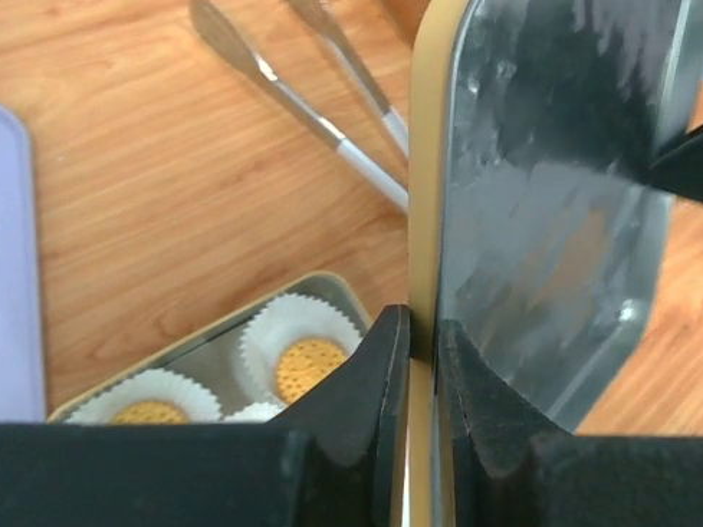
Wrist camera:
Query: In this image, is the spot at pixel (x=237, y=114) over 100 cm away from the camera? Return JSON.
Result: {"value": false}
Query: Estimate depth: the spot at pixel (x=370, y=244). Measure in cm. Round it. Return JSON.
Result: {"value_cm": 46}
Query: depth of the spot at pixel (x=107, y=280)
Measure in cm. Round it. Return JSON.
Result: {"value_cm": 41}
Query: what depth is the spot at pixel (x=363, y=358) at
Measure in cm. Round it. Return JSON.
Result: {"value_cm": 11}
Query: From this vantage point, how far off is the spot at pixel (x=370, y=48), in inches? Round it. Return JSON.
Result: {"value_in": 20}
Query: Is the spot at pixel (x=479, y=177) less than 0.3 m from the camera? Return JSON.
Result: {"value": true}
